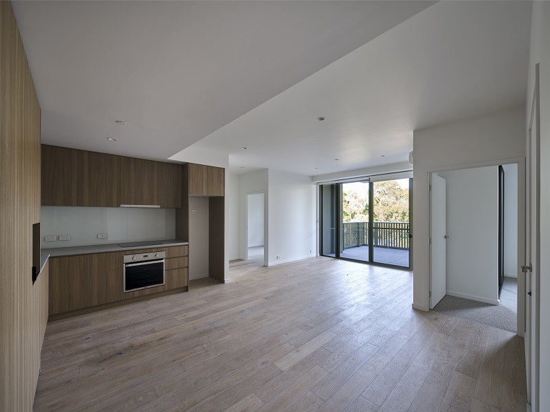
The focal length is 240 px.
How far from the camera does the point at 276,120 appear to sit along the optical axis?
10.2 feet

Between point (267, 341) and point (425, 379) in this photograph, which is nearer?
point (425, 379)

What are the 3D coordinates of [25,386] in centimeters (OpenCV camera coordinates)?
(-153, 111, 149)

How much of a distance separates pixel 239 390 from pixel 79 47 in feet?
8.57

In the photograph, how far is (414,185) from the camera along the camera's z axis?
141 inches

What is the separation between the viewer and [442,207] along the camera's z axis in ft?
12.8

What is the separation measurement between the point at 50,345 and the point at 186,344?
1.45 meters

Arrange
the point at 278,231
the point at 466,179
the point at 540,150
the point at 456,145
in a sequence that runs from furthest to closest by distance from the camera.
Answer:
the point at 278,231, the point at 466,179, the point at 456,145, the point at 540,150

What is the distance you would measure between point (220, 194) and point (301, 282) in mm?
2426

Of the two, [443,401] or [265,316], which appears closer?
[443,401]

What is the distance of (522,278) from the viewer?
2.74 meters

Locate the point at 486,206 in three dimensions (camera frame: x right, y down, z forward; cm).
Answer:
(324, 0, 373)

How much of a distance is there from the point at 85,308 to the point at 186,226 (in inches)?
72.2

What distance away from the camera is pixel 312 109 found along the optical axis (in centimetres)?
279

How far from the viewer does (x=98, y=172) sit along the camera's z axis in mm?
3767

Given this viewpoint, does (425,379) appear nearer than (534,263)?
No

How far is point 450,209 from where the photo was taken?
13.4 feet

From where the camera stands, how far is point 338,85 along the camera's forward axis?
2.26 meters

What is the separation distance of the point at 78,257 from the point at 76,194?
93 cm

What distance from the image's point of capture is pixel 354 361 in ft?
7.70

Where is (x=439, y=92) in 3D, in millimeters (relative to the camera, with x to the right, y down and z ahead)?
(1629, -1126, 2414)

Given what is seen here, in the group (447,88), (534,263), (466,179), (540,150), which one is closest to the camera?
(540,150)

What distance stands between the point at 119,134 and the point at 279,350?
10.0 ft
